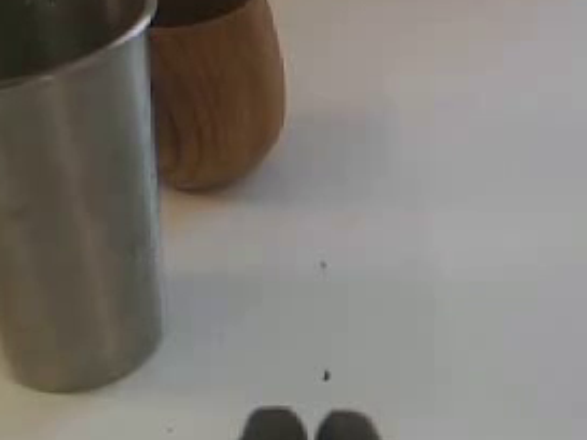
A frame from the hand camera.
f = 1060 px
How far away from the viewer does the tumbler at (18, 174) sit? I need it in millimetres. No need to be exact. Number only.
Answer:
278
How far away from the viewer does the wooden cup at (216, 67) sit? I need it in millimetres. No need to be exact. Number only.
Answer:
392
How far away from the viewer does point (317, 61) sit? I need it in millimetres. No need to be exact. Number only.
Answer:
528
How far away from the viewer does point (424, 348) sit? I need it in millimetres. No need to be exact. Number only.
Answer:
350
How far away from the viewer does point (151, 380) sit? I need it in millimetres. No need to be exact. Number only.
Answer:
347
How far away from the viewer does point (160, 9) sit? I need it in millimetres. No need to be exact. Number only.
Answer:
418
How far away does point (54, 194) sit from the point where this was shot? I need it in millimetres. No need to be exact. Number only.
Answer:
286
